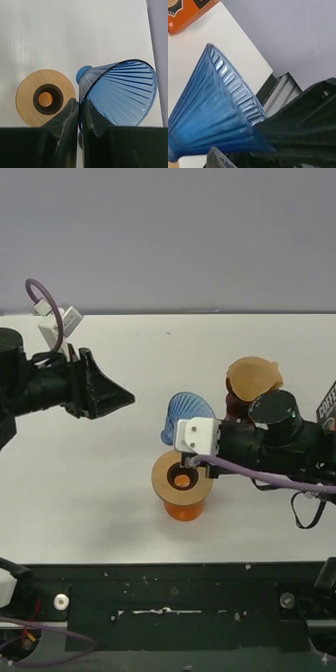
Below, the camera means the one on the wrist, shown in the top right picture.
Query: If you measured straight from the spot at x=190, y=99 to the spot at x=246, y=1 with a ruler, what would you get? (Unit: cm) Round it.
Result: About 67cm apart.
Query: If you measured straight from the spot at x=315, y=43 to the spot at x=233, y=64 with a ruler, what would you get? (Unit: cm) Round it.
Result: About 22cm apart.
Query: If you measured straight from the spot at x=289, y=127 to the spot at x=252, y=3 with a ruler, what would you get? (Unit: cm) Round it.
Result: About 65cm apart.
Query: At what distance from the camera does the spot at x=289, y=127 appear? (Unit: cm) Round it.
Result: Maybe 25cm.
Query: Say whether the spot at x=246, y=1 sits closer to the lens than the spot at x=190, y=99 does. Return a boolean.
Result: false
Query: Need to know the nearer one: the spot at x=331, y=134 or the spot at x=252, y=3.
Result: The spot at x=331, y=134, it seems.
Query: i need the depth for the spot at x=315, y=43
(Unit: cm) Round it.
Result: Close to 86cm.
